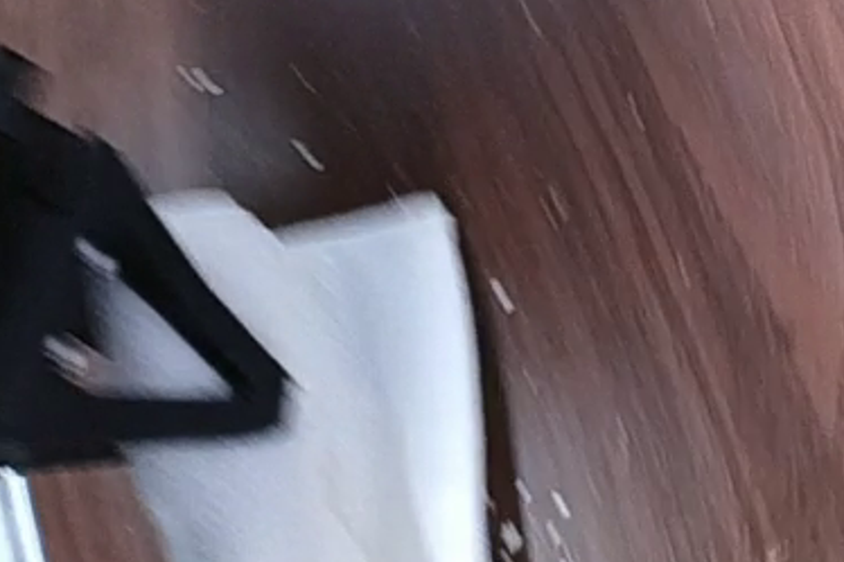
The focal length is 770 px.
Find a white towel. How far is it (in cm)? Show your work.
Pixel: (326, 545)
Edges: (141, 491), (480, 458)
Apparent size = sqrt((480 - 141)^2 + (491 - 458)^2) = 341 px
Real size ≈ 8.2 cm
Depth = focal length * real size / apparent size = 770 * 8.2 / 341 = 18.5 cm
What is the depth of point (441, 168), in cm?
19.7
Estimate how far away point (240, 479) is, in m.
0.171
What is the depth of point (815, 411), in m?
0.163
